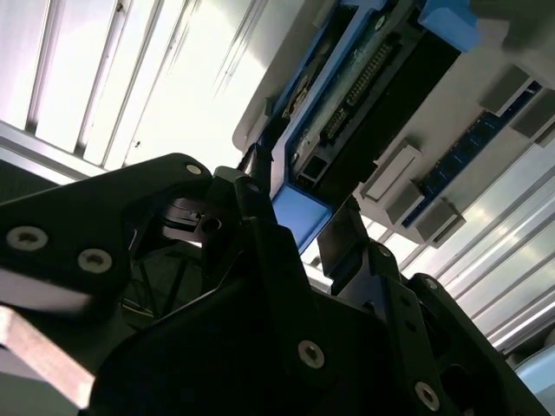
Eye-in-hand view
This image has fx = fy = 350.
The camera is 27.1 centimeters above the tabletop.
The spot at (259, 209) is 18.3 centimeters above the tabletop.
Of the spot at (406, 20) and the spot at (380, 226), the spot at (406, 20) is higher.
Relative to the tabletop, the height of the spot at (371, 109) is 16.1 centimeters.
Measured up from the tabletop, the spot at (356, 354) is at 22.2 centimeters.
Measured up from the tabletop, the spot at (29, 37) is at 0.0 centimeters.
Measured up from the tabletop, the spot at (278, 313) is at 22.4 centimeters.
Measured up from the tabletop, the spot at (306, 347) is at 22.9 centimeters.
